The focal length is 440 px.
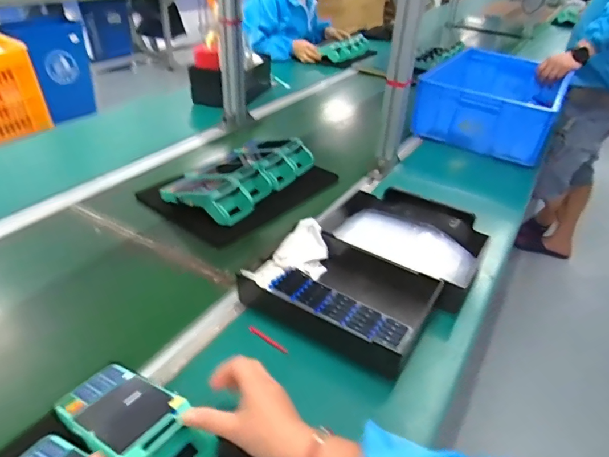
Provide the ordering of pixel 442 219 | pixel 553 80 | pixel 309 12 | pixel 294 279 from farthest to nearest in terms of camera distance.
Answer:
pixel 309 12
pixel 553 80
pixel 442 219
pixel 294 279

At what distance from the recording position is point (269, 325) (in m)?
0.599

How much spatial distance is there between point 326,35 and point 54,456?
6.478ft

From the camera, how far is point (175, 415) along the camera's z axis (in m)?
0.426

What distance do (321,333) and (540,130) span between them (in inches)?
30.37

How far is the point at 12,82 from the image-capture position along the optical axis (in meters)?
1.517

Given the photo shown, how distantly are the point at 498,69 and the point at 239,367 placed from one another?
134.6 centimetres

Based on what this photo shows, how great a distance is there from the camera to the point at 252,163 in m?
0.880

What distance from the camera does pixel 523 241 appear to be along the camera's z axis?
197.1 centimetres

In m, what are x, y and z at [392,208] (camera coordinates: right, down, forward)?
(0.157, -0.036, 0.774)

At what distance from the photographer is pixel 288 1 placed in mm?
1709

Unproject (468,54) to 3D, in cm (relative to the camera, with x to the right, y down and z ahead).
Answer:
(53.7, -56.9, 140.4)

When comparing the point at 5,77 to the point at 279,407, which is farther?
the point at 5,77

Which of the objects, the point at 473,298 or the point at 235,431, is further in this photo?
the point at 473,298

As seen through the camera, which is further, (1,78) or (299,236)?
(1,78)

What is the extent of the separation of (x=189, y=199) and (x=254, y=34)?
1199 mm

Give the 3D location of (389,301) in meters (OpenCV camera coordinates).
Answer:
(0.132, 0.113, 0.671)

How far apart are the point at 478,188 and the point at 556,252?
3.343 feet

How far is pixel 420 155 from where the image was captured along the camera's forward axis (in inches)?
46.14

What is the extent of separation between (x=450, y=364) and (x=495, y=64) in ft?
3.694

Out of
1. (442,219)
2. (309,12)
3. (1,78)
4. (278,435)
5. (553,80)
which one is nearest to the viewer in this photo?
(278,435)

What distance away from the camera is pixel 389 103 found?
0.914 m

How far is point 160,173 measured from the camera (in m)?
1.681
